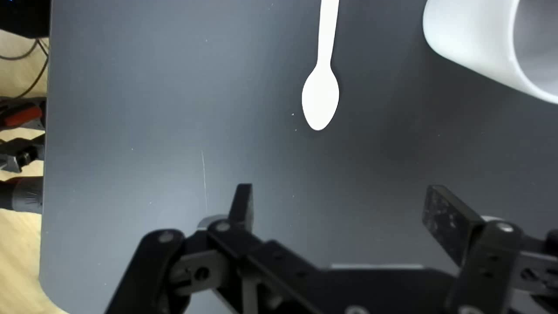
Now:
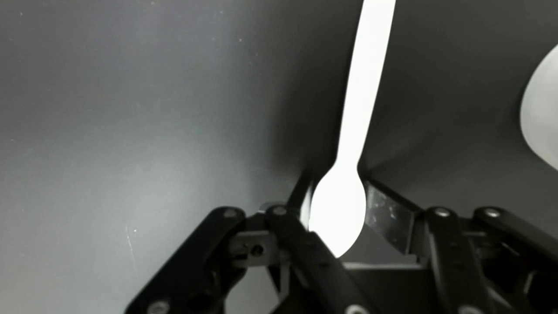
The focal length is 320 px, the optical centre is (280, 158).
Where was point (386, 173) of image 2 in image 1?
[351, 72]
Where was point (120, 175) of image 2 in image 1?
[193, 87]
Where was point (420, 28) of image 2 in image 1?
out of view
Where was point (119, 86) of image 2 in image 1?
[194, 29]
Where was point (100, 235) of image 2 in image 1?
[179, 130]
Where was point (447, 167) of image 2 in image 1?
[387, 66]
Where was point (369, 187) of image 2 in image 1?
[340, 77]
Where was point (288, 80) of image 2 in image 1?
[289, 18]
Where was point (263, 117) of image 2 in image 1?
[276, 42]
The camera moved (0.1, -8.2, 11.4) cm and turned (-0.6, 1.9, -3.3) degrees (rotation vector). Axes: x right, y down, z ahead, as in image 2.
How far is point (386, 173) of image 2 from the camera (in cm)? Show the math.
Match in image 1: (351, 72)
Lens distortion: small
With the camera's turn undone = (351, 72) rotated by (0.6, -1.9, 3.3) degrees = (345, 73)
Parallax in y = 73 − 173 = -100 px
Pixels from centre = 73 − 158 = -85 px
Depth = (focal length × move down − pixels from centre × move ahead) ÷ parallax = (320 × (-8.2) − (-85) × 11.4) ÷ (-100) = (-2624 − (-969)) ÷ (-100) = -1655 ÷ (-100) = 16.6 cm
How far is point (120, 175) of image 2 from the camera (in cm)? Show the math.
Match in image 1: (193, 87)
Lens distortion: small
With the camera's turn undone = (193, 87) rotated by (0.6, -1.9, 3.3) degrees = (186, 78)
Parallax in y = 78 − 175 = -97 px
Pixels from centre = 78 − 158 = -80 px
Depth = (focal length × move down − pixels from centre × move ahead) ÷ parallax = (320 × (-8.2) − (-80) × 11.4) ÷ (-97) = (-2624 − (-912)) ÷ (-97) = -1712 ÷ (-97) = 17.6 cm
